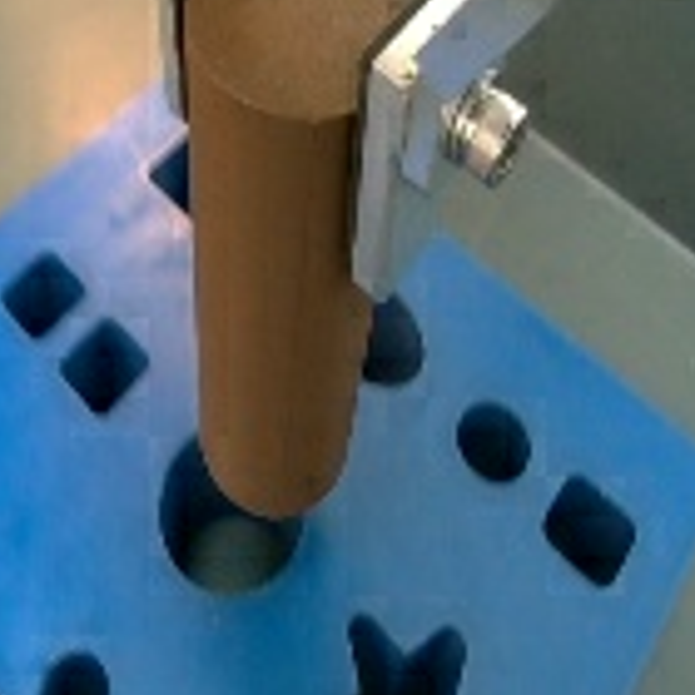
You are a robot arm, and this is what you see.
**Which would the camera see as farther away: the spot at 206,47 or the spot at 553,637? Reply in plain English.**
Of the spot at 206,47 and the spot at 553,637, the more distant from the viewpoint is the spot at 553,637.

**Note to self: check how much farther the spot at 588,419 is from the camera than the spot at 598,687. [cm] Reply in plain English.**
The depth offset of the spot at 588,419 relative to the spot at 598,687 is 3.8 cm.

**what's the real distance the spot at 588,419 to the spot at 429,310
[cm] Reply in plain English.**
The distance of the spot at 588,419 from the spot at 429,310 is about 5.6 cm.

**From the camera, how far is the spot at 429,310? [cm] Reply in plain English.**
The spot at 429,310 sits 26.9 cm from the camera.

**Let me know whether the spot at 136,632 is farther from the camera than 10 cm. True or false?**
true

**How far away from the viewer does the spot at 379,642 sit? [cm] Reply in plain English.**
The z-distance from the camera to the spot at 379,642 is 22.2 cm.

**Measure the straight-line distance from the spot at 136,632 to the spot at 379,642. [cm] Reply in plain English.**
The spot at 136,632 and the spot at 379,642 are 6.8 cm apart.

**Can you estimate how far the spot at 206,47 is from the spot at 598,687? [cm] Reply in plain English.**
A straight line from the spot at 598,687 to the spot at 206,47 would be 16.9 cm long.

